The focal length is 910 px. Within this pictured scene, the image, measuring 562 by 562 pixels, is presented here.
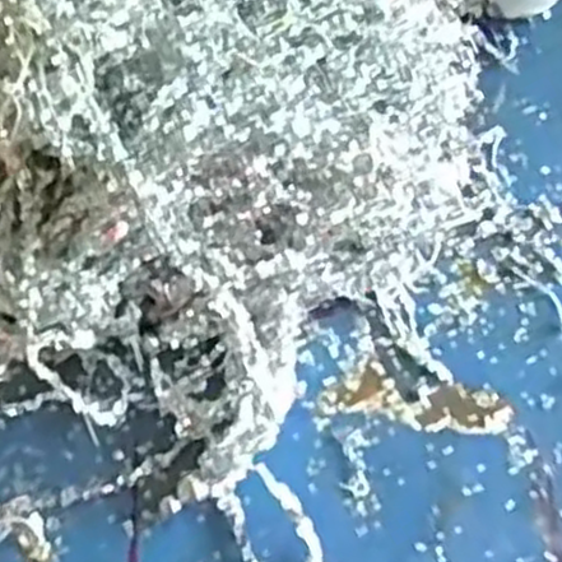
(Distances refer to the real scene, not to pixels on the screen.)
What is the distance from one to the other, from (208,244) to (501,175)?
0.177 meters

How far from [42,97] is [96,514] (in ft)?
0.580

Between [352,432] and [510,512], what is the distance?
0.074m

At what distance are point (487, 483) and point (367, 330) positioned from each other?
0.085 m

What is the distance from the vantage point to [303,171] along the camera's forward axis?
39.3 centimetres

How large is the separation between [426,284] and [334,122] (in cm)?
10.5

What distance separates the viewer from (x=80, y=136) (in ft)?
1.241

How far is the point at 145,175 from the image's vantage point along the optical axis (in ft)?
1.232

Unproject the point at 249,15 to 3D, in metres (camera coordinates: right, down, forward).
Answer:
(-0.016, -0.134, 0.450)

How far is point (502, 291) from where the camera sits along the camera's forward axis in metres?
0.459

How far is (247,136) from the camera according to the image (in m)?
0.375

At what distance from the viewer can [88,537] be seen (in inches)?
15.44

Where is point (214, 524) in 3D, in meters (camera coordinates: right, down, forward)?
(-0.028, 0.100, 0.397)

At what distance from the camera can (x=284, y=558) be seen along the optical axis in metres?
0.393

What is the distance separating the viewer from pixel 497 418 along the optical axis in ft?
1.408

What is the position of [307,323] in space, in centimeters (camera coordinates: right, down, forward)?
(1.3, 1.9, 44.0)

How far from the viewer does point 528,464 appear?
1.378 feet
